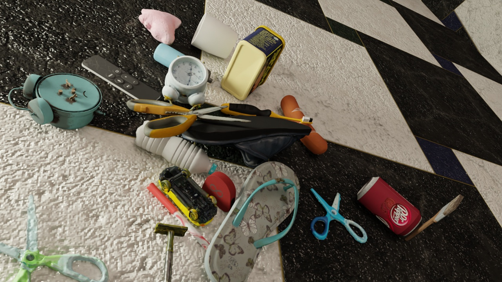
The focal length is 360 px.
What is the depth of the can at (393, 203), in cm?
70.2
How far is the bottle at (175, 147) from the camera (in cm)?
57.9
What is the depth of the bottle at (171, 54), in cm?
75.6
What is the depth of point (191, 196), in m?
0.52
